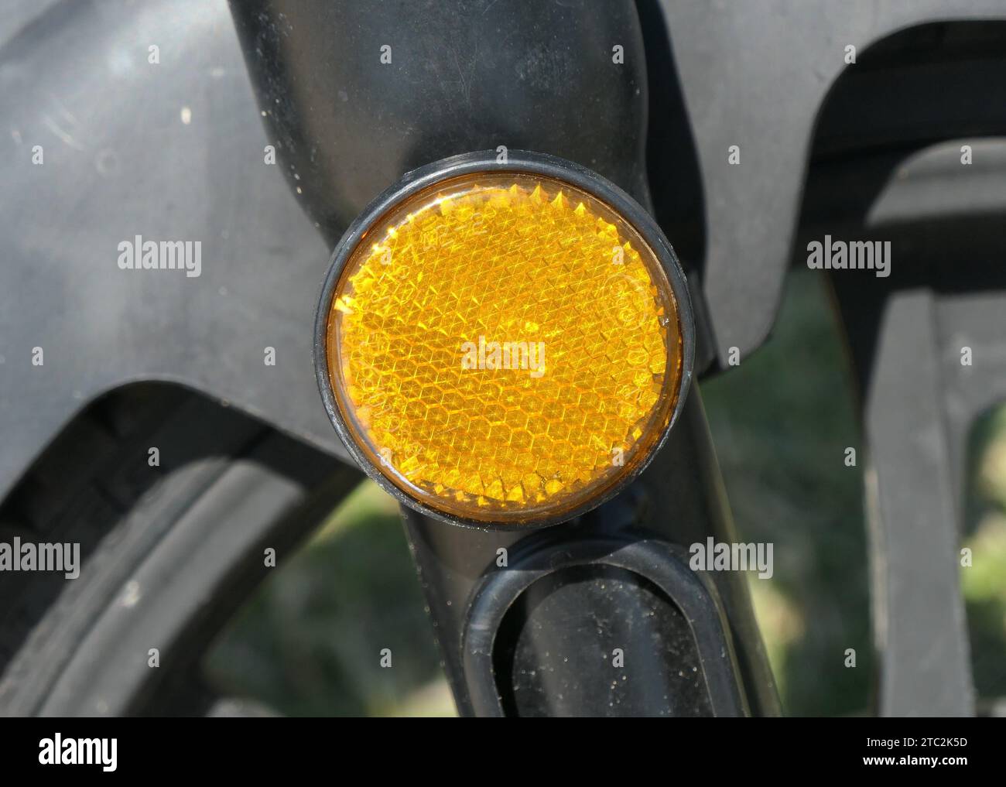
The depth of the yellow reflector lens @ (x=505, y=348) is 23.6 cm.
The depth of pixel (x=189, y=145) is 29.1 cm.
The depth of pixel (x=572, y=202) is 23.8 cm.
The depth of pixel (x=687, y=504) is 27.7 cm.
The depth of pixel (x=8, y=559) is 31.0 cm.
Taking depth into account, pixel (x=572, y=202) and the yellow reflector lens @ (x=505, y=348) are 2.5 cm apart.
